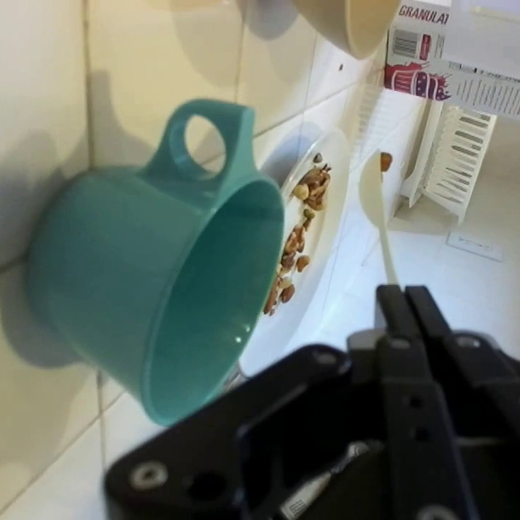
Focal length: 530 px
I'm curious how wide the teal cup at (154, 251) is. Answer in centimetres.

8.7 cm

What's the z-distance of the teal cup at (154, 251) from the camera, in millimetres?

159 mm

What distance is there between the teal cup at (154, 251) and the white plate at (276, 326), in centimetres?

32.7 cm

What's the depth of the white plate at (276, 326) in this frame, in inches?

18.9 in

